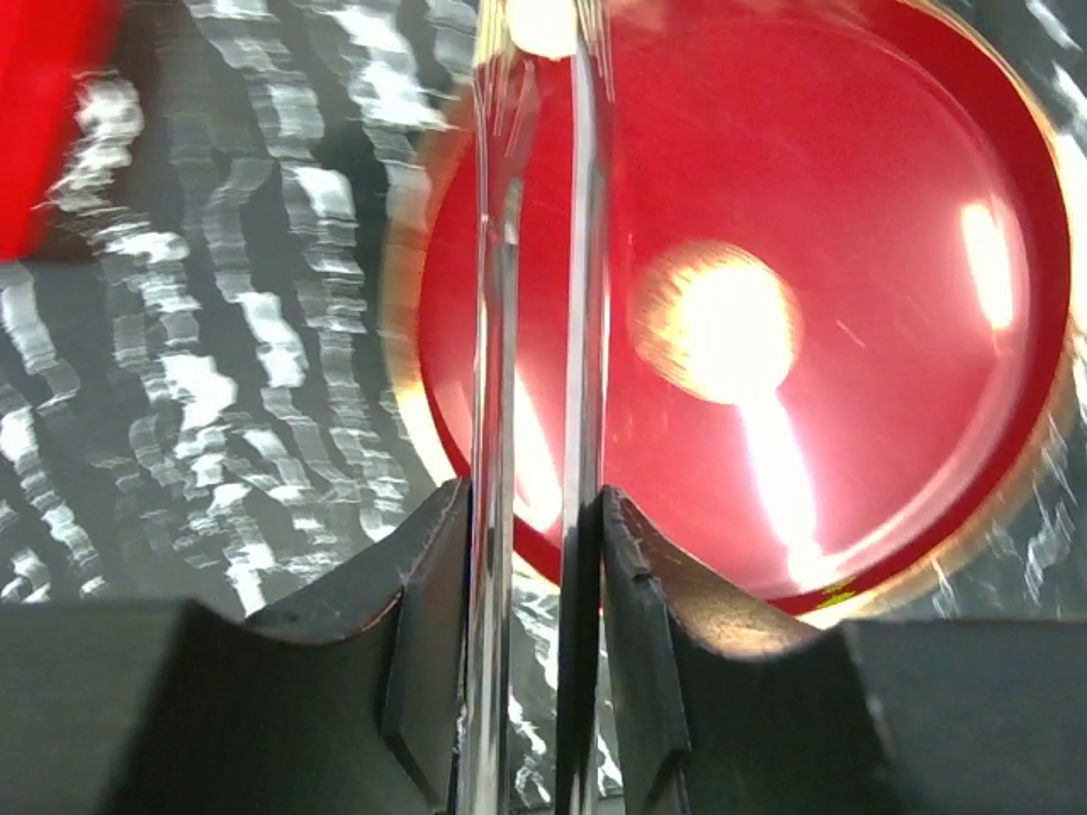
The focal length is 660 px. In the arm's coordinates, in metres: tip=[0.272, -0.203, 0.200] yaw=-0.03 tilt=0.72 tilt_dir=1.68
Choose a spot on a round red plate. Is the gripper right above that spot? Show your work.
Round red plate: pixel (839, 224)
Spot straight below the gripper: (587, 395)
Offset right in the picture ≈ 0.114 m
Offset up in the picture ≈ 0.082 m
Picture right, in the arm's axes = (cos(yaw), sin(yaw)) = (cos(-0.03), sin(-0.03)) = (1.000, -0.030)
Picture up, in the arm's axes = (-sin(yaw), cos(yaw)) = (0.030, 1.000)
Move = offset right · picture right + offset up · picture up = 0.114 · (1.000, -0.030) + 0.082 · (0.030, 1.000) = (0.116, 0.079) m
New position = tip + move = (0.272, -0.203) + (0.116, 0.079) = (0.388, -0.124) m
Distance to move = √(0.116² + 0.079²) = 0.140 m
Lined up (within 0.02 m)? 0.140 ≥ 0.02, so no
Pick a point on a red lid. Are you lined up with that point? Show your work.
Red lid: pixel (55, 41)
Spot straight below the gripper: (587, 395)
Offset right in the picture ≈ -0.266 m
Offset up in the picture ≈ 0.171 m
Picture right, in the arm's axes = (cos(yaw), sin(yaw)) = (cos(-0.03), sin(-0.03)) = (1.000, -0.030)
Picture up, in the arm's axes = (-sin(yaw), cos(yaw)) = (0.030, 1.000)
Move = offset right · picture right + offset up · picture up = -0.266 · (1.000, -0.030) + 0.171 · (0.030, 1.000) = (-0.261, 0.179) m
New position = tip + move = (0.272, -0.203) + (-0.261, 0.179) = (0.011, -0.024) m
Distance to move = √((-0.261)² + 0.179²) = 0.316 m
Lined up (within 0.02 m)? 0.316 ≥ 0.02, so no
